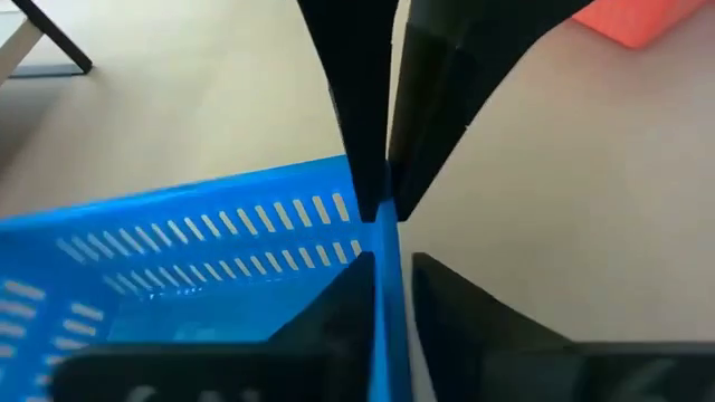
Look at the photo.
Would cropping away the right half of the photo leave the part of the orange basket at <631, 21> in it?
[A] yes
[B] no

[B] no

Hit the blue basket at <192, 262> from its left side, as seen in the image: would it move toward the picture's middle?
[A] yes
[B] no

[A] yes

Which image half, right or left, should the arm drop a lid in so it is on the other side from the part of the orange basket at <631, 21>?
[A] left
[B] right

[A] left

